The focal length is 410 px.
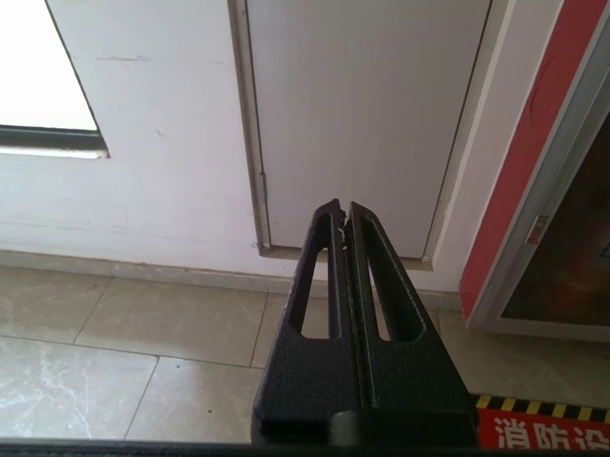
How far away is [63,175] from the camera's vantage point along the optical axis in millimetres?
1244

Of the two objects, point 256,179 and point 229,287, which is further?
point 229,287

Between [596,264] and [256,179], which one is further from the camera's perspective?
[256,179]

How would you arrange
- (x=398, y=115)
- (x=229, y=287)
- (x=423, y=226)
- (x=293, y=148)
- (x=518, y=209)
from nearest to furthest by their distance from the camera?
(x=518, y=209) < (x=398, y=115) < (x=293, y=148) < (x=423, y=226) < (x=229, y=287)

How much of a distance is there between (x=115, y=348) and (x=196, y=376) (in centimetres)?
29.7

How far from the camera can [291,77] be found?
38.40 inches

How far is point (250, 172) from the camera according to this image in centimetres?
114.6

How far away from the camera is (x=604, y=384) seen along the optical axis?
1.204 m

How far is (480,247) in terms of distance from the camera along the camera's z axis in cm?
112.9

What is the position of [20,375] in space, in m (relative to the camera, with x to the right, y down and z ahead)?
(-0.885, 0.457, 1.277)

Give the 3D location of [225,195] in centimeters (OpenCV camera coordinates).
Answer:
(-23.2, -9.8, 121.3)

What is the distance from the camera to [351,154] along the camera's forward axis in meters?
1.096

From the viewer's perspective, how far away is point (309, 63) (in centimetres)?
94.6

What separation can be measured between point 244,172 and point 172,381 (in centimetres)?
67.1

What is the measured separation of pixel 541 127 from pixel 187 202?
93.4 centimetres

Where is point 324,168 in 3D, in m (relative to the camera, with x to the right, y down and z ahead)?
(0.054, -0.166, 1.140)

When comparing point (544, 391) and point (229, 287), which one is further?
point (229, 287)

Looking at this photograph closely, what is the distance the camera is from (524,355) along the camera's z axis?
50.33 inches

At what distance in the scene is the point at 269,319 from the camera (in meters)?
1.399

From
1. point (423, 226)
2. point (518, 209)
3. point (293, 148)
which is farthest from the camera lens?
point (423, 226)

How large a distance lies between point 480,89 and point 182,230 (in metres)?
0.943

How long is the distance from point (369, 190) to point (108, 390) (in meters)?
0.974

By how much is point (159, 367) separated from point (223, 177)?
24.77 inches
